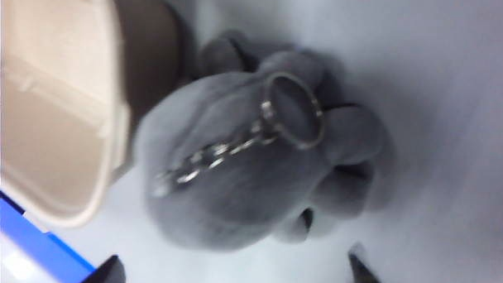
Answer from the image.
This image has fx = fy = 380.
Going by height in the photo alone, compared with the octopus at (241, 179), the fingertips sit lower.
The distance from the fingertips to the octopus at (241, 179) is 2.0 cm.
